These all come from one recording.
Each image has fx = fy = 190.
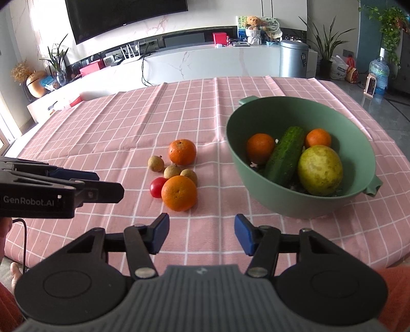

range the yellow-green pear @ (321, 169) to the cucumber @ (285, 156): 5cm
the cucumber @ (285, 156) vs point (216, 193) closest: The cucumber @ (285, 156)
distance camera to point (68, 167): 34cm
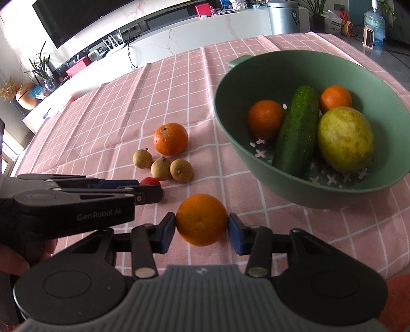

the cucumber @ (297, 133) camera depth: 15cm
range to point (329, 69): 17cm
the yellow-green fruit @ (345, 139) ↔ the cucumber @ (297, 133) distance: 5cm
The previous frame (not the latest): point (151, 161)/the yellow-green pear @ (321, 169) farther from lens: Point (151, 161)
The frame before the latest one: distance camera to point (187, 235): 22cm
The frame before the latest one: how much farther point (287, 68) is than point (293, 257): 115cm
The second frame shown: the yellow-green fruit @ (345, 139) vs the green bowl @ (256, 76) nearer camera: The yellow-green fruit
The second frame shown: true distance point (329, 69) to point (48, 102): 245cm
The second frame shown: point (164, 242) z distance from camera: 10cm
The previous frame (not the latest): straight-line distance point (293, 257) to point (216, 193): 13cm
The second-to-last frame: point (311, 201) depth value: 15cm
